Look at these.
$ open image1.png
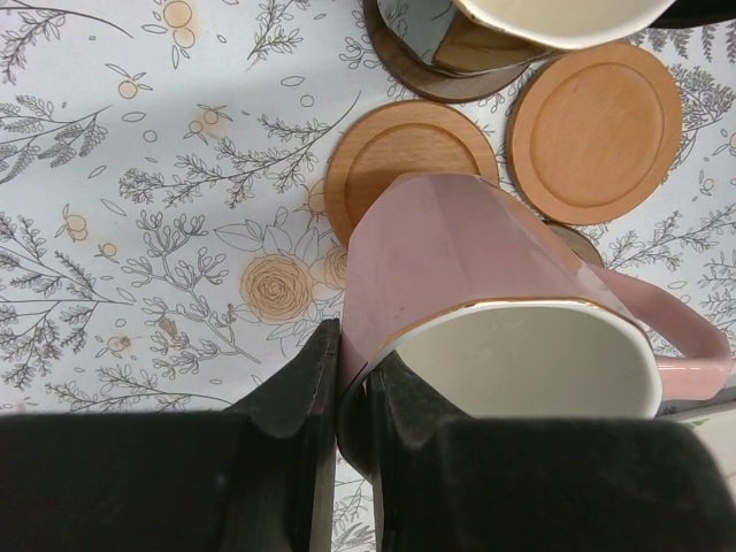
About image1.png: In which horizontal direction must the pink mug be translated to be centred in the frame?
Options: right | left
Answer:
left
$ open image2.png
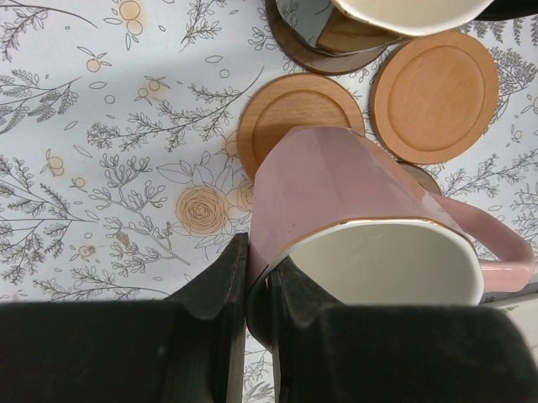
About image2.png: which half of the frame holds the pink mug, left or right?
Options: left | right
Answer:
right
